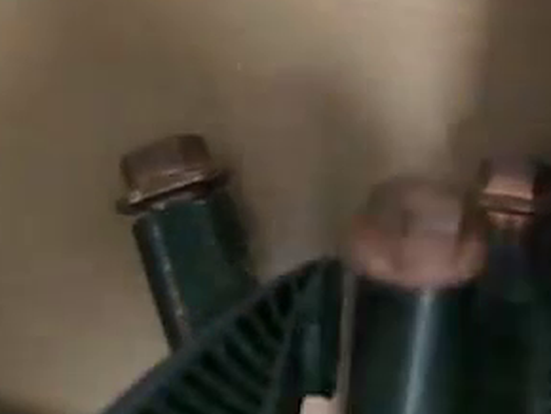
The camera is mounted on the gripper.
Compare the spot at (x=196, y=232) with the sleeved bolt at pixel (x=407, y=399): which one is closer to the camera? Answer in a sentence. When the spot at (x=196, y=232) and the sleeved bolt at pixel (x=407, y=399) are compared by distance to the camera, the closer is the sleeved bolt at pixel (x=407, y=399).
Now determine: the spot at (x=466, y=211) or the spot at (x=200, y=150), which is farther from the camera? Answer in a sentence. Given the spot at (x=466, y=211) and the spot at (x=200, y=150), the farther one from the lens is the spot at (x=200, y=150).
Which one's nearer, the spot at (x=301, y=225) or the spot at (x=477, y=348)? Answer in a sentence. The nearer to the camera, of the spot at (x=301, y=225) and the spot at (x=477, y=348), is the spot at (x=477, y=348).
